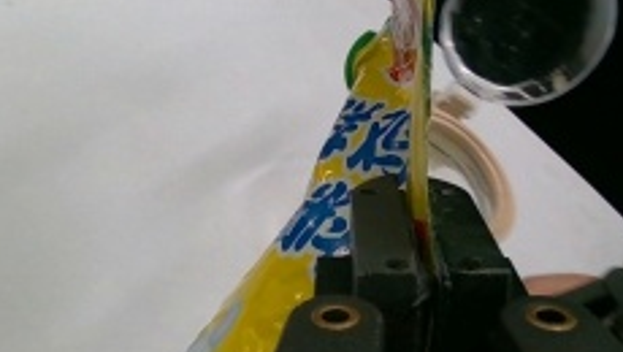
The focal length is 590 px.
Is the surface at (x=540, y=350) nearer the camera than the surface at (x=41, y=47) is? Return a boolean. true
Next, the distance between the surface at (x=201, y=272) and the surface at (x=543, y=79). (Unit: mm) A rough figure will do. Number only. 195
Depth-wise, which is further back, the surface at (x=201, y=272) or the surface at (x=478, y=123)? surface at (x=478, y=123)
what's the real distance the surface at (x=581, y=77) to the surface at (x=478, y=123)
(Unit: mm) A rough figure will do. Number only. 209
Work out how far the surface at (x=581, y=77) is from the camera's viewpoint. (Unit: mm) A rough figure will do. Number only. 285
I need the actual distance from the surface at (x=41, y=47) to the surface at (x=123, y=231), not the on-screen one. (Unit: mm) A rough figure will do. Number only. 114
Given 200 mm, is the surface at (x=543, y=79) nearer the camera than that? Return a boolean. false
